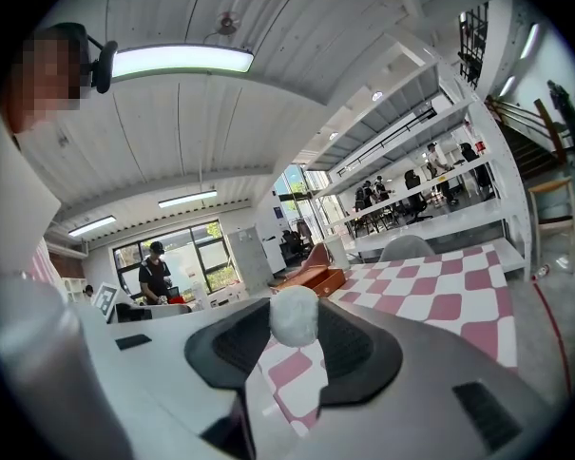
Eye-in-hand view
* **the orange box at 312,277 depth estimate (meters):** 0.59
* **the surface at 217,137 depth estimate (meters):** 1.89
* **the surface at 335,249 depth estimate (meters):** 0.67
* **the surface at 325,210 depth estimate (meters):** 7.15
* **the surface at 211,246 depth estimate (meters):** 4.27
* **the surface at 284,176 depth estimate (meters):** 6.60
